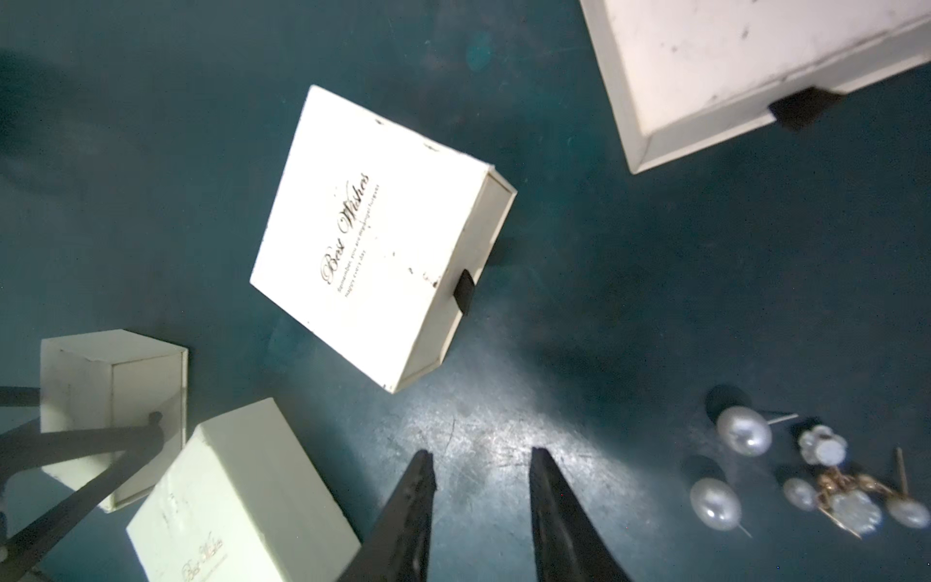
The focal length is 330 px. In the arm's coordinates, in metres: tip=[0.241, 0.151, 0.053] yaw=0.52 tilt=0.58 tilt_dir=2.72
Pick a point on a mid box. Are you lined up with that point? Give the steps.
Mid box: at (373, 236)
Where the gripper would land: (508, 416)
Offset right in the image ≈ -0.039 m
Offset up in the image ≈ 0.067 m
Image right, in the arm's axes = (cos(yaw), sin(yaw)) = (cos(0.52), sin(0.52)) = (0.868, 0.497)
Image up, in the arm's axes = (-sin(yaw), cos(yaw)) = (-0.497, 0.868)
Move = offset right · image right + offset up · image up = -0.039 · (0.868, 0.497) + 0.067 · (-0.497, 0.868) = (-0.067, 0.039) m
Target = tip + move = (0.241, 0.151) + (-0.067, 0.039) = (0.174, 0.190) m
Length of the move = √((-0.067)² + 0.039²) = 0.078 m
Lined up (within 0.02 m)? 0.078 ≥ 0.02, so no
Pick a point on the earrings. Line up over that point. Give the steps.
Earrings: at (800, 493)
Where the gripper would land: (508, 416)
Offset right in the image ≈ 0.094 m
Offset up in the image ≈ -0.010 m
Image right, in the arm's axes = (cos(yaw), sin(yaw)) = (cos(0.52), sin(0.52)) = (0.868, 0.497)
Image up, in the arm's axes = (-sin(yaw), cos(yaw)) = (-0.497, 0.868)
Move = offset right · image right + offset up · image up = 0.094 · (0.868, 0.497) + (-0.010) · (-0.497, 0.868) = (0.087, 0.038) m
Target = tip + move = (0.241, 0.151) + (0.087, 0.038) = (0.328, 0.189) m
Length of the move = √(0.087² + 0.038²) = 0.095 m
Lined up to begin with (within 0.02 m)? 0.095 ≥ 0.02, so no
